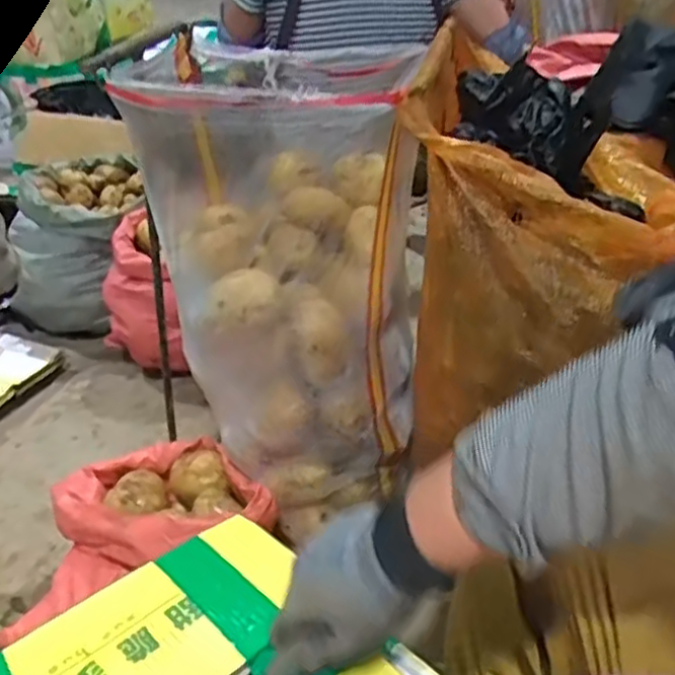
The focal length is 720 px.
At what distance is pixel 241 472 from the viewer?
36.34 inches

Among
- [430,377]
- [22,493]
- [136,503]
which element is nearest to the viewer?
[430,377]

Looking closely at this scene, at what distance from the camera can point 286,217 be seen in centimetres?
87.3

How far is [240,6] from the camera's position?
1.40 meters

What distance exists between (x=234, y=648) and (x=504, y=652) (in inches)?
8.50

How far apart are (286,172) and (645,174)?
0.40 meters

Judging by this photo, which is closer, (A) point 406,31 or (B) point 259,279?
(B) point 259,279

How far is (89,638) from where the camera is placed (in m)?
0.51

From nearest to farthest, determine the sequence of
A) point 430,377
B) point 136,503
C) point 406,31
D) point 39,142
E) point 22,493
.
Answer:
point 430,377 < point 136,503 < point 22,493 < point 406,31 < point 39,142

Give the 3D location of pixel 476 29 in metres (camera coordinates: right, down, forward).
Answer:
(0.285, -0.629, 1.469)

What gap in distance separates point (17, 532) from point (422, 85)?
0.90 meters

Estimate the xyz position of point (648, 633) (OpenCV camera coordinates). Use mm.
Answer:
(198, 189, 459)

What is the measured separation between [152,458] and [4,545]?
26.2 cm

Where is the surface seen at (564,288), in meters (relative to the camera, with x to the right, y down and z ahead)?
(0.196, -0.043, 0.623)

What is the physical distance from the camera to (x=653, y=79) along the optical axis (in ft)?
5.02

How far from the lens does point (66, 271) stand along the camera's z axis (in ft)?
4.75

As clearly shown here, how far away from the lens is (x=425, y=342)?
2.374 ft

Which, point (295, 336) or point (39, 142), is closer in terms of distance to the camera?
point (295, 336)

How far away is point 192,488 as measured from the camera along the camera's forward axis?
95.2 cm

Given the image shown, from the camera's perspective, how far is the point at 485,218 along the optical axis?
2.020ft

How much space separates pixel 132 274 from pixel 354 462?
601 mm

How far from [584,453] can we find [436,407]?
0.40 metres

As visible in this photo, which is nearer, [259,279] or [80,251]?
[259,279]
